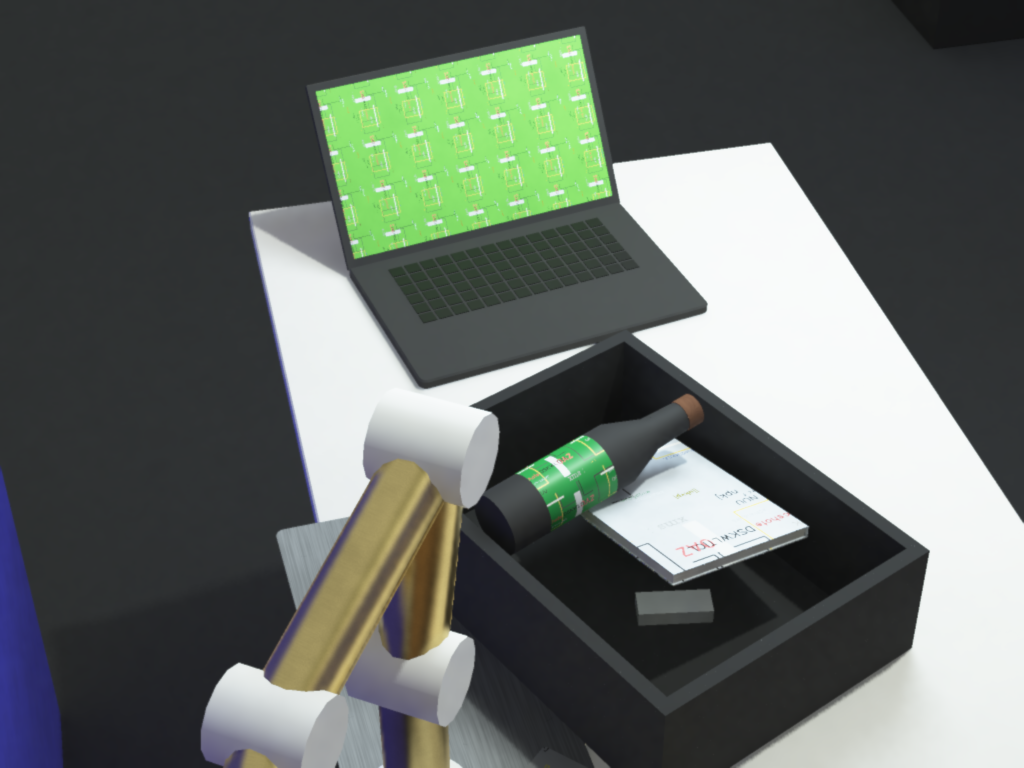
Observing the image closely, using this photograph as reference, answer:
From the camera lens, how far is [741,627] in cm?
165.7

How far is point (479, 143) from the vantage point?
212.9 centimetres

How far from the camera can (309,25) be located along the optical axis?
170.36 inches

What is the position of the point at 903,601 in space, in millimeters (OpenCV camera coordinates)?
(338, 188, 1582)

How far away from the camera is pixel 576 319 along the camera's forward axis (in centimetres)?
201.1

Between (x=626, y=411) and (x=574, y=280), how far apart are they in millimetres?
267

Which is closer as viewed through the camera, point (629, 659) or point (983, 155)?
point (629, 659)

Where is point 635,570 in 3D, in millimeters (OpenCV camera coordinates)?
(115, 174, 1716)

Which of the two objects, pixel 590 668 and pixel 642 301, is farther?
pixel 642 301

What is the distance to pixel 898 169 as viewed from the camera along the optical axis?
3808 millimetres

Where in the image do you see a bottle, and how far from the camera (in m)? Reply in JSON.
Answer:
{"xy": [579, 475], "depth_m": 1.612}

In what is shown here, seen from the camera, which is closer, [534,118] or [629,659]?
[629,659]

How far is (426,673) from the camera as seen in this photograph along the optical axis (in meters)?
1.340

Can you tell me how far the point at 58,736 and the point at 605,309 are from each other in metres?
1.097

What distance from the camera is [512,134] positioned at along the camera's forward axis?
2.141 m

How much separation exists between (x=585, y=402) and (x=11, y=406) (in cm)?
170.2

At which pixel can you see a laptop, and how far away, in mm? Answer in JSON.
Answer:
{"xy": [489, 209], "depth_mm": 2140}

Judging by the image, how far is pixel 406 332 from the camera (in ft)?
6.546

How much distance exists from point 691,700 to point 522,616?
186 millimetres
